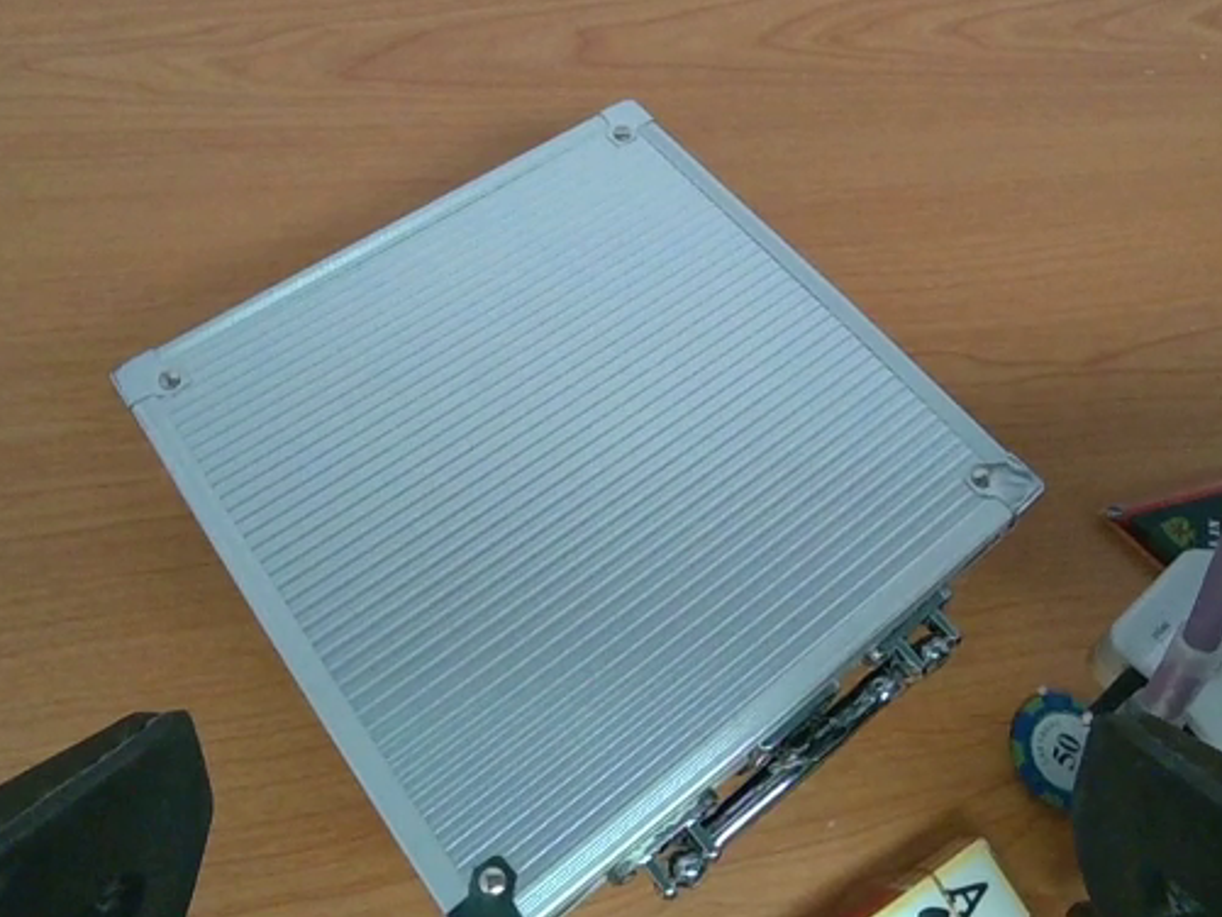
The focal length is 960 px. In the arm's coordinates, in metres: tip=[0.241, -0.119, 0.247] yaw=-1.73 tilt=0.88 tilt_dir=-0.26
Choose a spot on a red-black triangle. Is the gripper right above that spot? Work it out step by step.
Red-black triangle: at (1176, 523)
Where the gripper would land: (564, 831)
Error right in the image ≈ 0.243 m
Error up in the image ≈ 0.117 m
Image right, in the arm's axes = (cos(yaw), sin(yaw)) = (cos(-1.73), sin(-1.73)) = (-0.159, -0.987)
Image up, in the arm's axes = (-sin(yaw), cos(yaw)) = (0.987, -0.159)
Move = error right × image right + error up × image up = 0.243 × (-0.159, -0.987) + 0.117 × (0.987, -0.159) = (0.077, -0.258) m
Goal = tip + move = (0.241, -0.119) + (0.077, -0.258) = (0.318, -0.377) m
Distance to move = √(0.077² + (-0.258)²) = 0.269 m
Lined up (within 0.02 m)? 0.269 ≥ 0.02, so no
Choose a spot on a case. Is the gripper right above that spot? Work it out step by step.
Case: at (559, 549)
Where the gripper would land: (564, 831)
Error right in the image ≈ -0.004 m
Error up in the image ≈ 0.072 m
Image right, in the arm's axes = (cos(yaw), sin(yaw)) = (cos(-1.73), sin(-1.73)) = (-0.159, -0.987)
Image up, in the arm's axes = (-sin(yaw), cos(yaw)) = (0.987, -0.159)
Move = error right × image right + error up × image up = -0.004 × (-0.159, -0.987) + 0.072 × (0.987, -0.159) = (0.072, -0.007) m
Goal = tip + move = (0.241, -0.119) + (0.072, -0.007) = (0.313, -0.126) m
Distance to move = √(0.072² + (-0.007)²) = 0.072 m
Lined up (within 0.02 m)? 0.072 ≥ 0.02, so no
